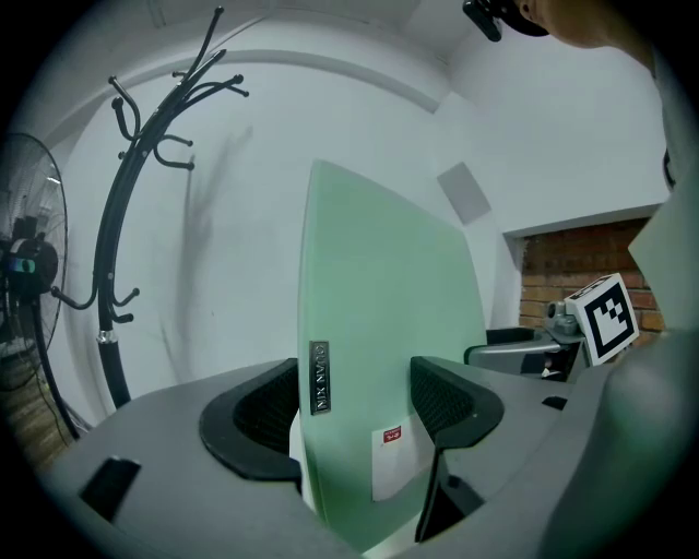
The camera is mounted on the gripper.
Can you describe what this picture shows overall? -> A gripper with dark ridged pads is in front of a pale green panel in a white-walled room. A tall rack with curved hooks and a fan are on the left. On the right, another gripper-like device and a cube with a black-and-white marker are in front of a patch of brick wall.
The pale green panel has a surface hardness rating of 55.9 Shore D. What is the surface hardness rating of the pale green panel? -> The pale green panel's surface hardness rating is 55.9 Shore D.
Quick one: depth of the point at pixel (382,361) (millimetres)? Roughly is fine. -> 101 millimeters
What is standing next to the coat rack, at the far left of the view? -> A fan
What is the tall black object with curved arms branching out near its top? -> It is a coat rack.
